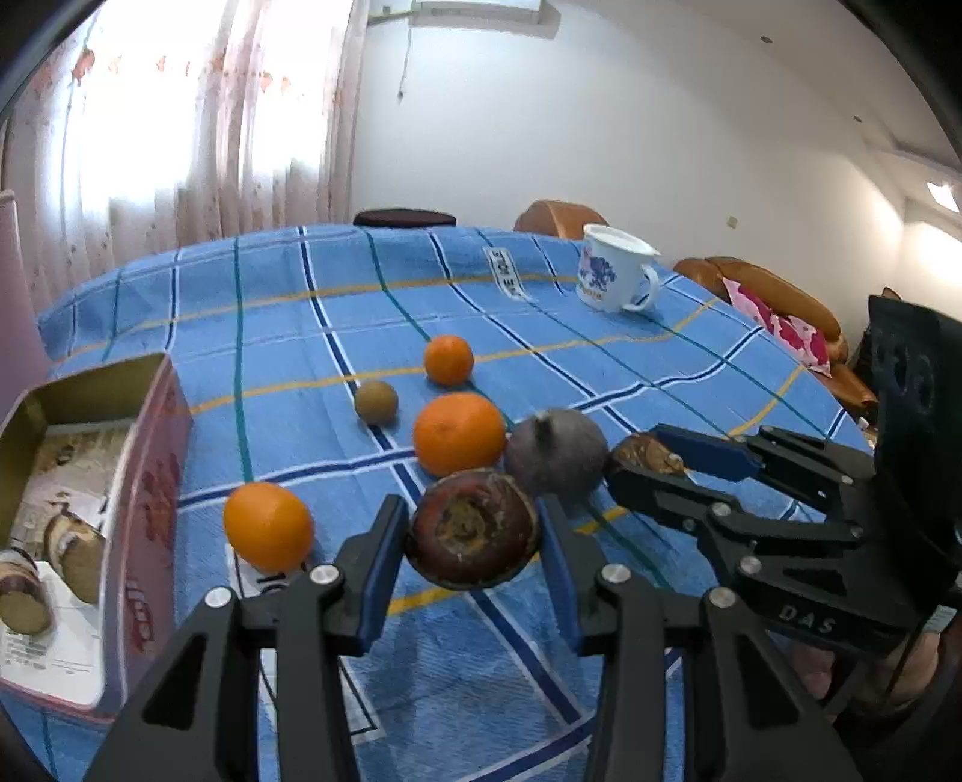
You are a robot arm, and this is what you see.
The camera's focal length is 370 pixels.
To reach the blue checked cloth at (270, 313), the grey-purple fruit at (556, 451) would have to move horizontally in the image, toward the left.
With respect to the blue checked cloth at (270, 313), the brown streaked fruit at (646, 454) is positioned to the right in the frame.
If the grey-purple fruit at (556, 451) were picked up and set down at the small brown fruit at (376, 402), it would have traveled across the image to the left.
